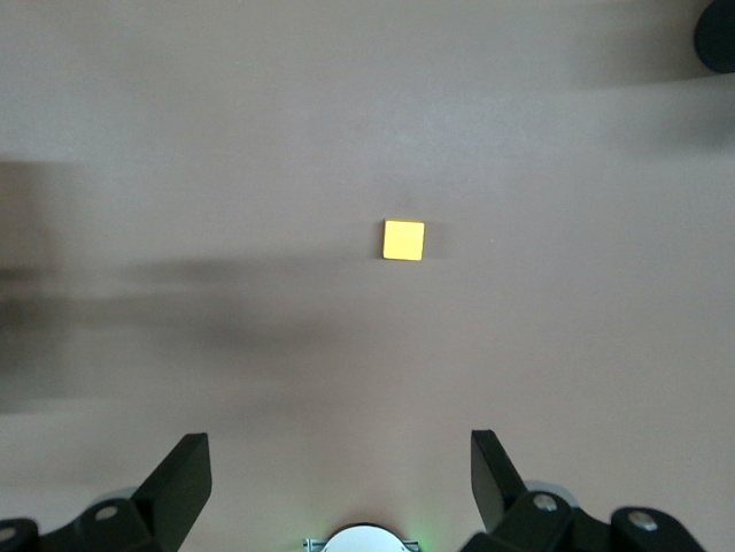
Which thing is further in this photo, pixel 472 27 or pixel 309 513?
pixel 309 513

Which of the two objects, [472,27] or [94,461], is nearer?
[472,27]

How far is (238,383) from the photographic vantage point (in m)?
0.670

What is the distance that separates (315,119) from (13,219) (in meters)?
0.453

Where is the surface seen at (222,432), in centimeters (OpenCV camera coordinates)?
(-23.0, 24.1, 68.7)

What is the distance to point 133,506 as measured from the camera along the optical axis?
10.8 cm

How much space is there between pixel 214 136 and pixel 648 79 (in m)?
0.579

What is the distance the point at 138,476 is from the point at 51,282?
1.088 feet

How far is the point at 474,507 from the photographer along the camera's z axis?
27.85 inches

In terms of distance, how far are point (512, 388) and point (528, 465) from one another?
13.5cm

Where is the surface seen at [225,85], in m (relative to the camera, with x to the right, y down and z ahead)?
(-0.191, -0.254, 0.584)

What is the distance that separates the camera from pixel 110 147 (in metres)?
0.602

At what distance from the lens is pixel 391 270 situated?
63.1 centimetres

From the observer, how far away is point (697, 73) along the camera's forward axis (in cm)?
57.3

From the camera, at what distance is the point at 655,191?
1.980ft

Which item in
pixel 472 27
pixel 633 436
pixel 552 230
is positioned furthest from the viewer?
pixel 633 436

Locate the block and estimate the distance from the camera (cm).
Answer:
[403,240], 57.8 cm

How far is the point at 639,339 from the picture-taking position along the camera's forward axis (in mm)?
646
